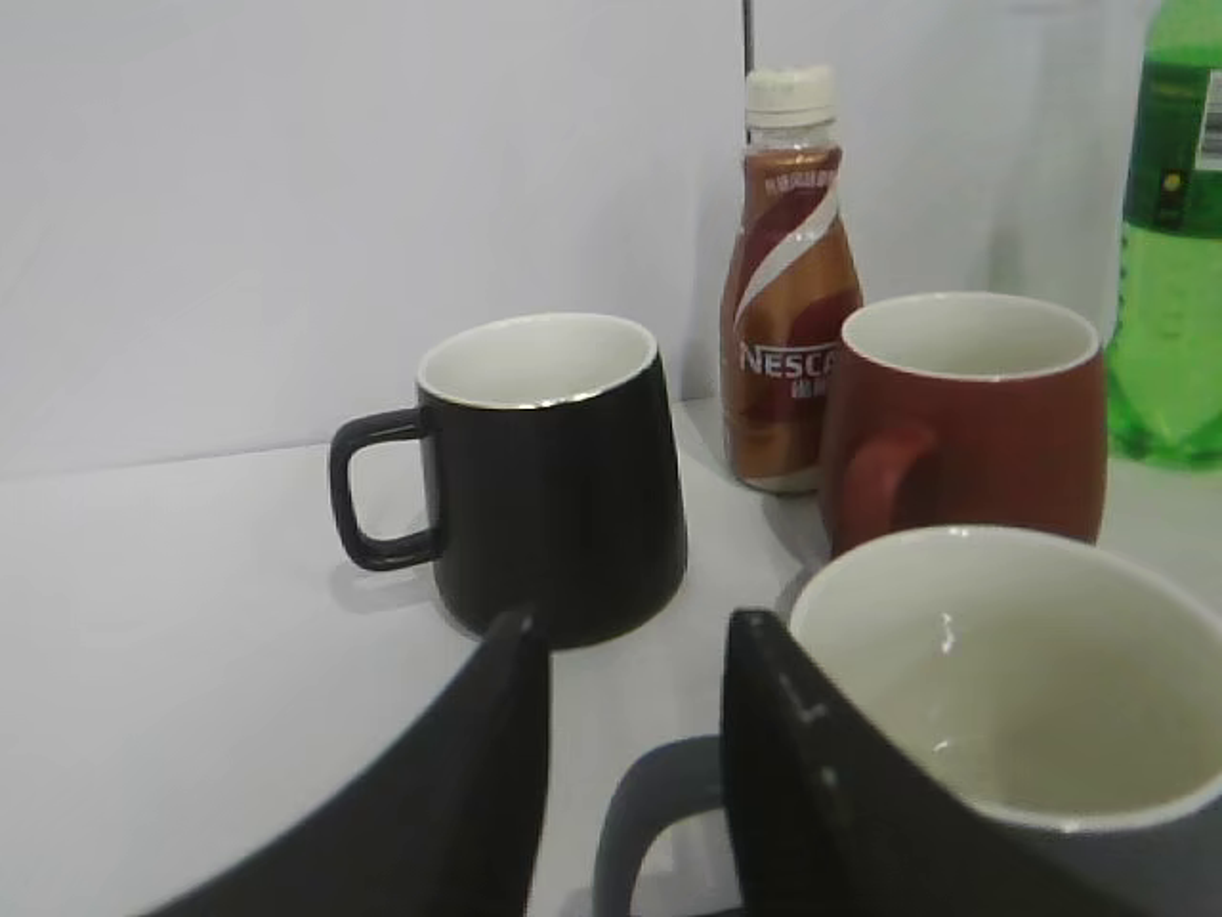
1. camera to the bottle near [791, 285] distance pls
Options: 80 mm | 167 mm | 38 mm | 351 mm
351 mm
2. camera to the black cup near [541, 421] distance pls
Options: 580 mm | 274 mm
274 mm
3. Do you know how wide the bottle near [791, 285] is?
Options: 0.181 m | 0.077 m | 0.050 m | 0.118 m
0.050 m
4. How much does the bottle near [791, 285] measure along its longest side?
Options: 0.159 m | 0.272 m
0.159 m
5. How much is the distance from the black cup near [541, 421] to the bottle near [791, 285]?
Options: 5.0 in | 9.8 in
5.0 in
